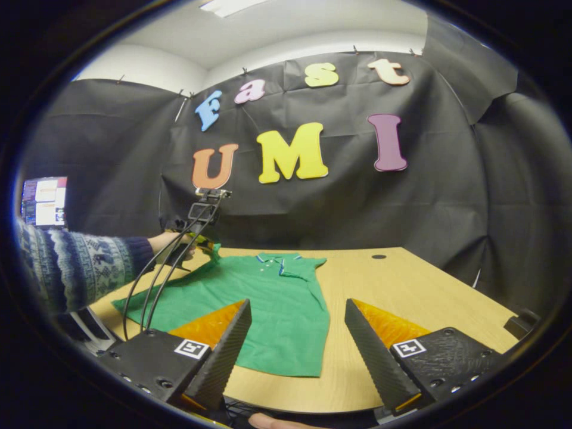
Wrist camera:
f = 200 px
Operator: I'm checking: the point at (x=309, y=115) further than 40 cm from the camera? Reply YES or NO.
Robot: YES
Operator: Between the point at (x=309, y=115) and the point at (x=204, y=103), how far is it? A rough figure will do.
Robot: It's about 90 cm.
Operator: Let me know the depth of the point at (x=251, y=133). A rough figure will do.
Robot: The point at (x=251, y=133) sits about 95 cm away.
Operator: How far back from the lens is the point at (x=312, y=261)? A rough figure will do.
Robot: 61 cm from the camera.
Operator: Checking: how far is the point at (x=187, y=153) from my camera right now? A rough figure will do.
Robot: Maybe 109 cm.
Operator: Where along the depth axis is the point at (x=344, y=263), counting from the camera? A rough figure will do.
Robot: The point at (x=344, y=263) sits about 59 cm away.
